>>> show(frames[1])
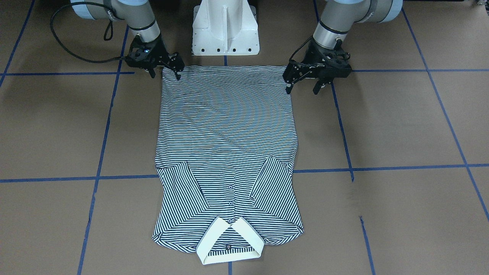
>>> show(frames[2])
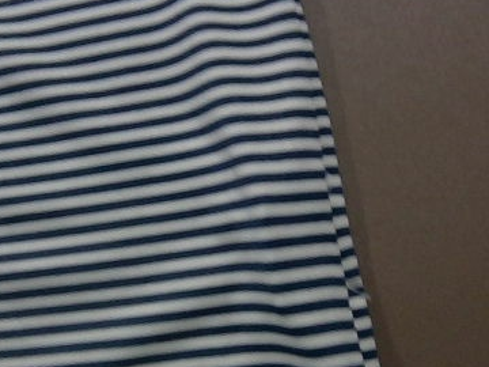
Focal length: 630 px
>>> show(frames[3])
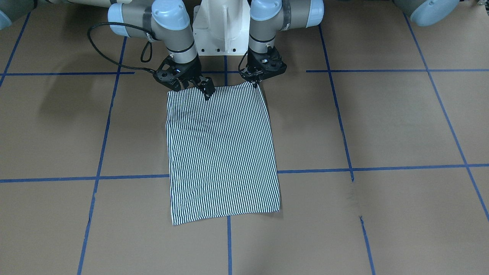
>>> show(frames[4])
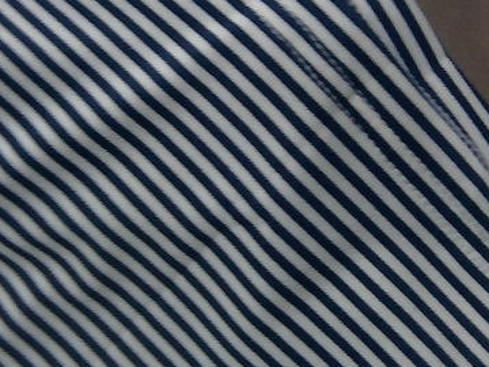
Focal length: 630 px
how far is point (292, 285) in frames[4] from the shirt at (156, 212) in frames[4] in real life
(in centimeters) 4.8 cm.
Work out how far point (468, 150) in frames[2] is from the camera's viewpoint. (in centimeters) 19.3 cm.
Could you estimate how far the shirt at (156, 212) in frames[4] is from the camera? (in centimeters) 19.5 cm.
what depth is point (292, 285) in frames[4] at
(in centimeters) 19.4 cm.
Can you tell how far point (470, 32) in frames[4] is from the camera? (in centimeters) 18.9 cm.
